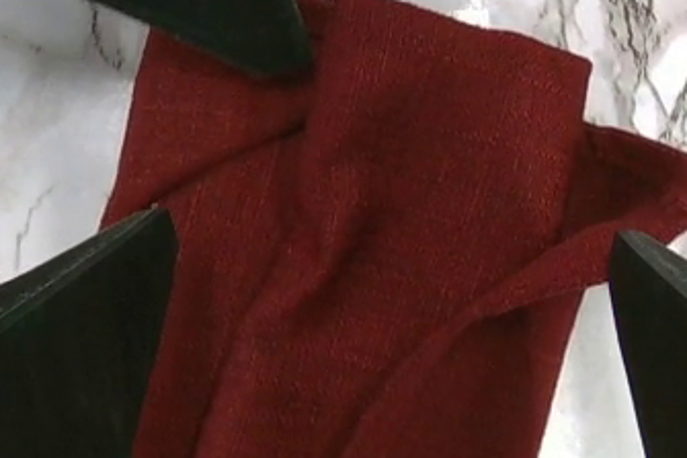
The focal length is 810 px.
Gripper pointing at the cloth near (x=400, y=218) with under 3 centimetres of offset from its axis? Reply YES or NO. YES.
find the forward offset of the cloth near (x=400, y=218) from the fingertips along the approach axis 1.9 centimetres.
